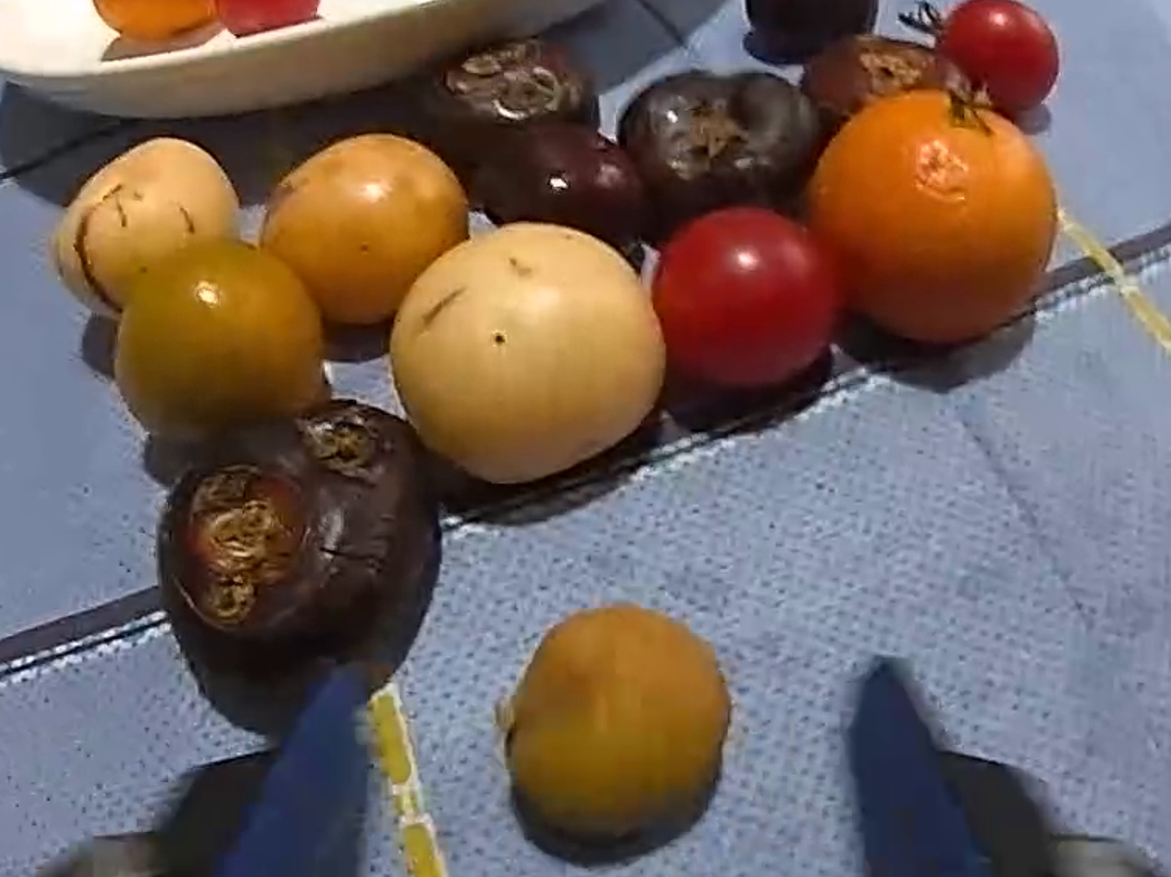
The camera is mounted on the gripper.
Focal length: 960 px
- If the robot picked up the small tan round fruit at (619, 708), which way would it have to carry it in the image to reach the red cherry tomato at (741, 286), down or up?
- Up.
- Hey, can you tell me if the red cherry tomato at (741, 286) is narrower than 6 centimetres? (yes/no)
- Yes.
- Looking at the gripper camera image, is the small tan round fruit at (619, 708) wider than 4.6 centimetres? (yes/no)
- No.
